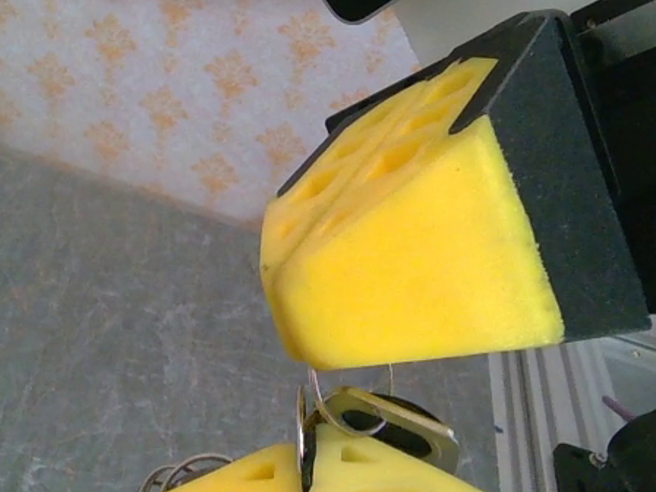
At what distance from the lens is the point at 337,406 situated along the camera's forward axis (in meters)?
0.10

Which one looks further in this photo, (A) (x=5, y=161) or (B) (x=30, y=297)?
(A) (x=5, y=161)

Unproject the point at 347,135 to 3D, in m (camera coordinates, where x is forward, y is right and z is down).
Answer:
(0.123, 0.004, -0.023)

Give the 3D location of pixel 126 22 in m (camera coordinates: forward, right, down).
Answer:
(0.611, -0.218, -0.242)

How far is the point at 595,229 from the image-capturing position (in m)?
0.10

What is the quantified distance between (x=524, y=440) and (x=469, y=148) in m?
0.51

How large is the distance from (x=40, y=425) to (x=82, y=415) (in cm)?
2.9

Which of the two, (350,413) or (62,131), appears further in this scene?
(62,131)

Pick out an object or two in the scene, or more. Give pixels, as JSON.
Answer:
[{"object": "keyring", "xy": [403, 418]}]

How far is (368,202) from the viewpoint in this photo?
0.276 feet

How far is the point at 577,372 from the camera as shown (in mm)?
606

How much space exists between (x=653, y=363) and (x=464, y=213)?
68.0cm

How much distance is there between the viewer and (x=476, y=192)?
8.1 centimetres

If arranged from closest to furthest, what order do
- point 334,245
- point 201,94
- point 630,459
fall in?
point 334,245
point 630,459
point 201,94

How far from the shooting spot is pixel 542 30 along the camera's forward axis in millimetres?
100

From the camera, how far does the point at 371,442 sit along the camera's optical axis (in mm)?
84

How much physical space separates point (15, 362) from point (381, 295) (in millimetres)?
445

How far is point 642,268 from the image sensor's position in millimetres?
123
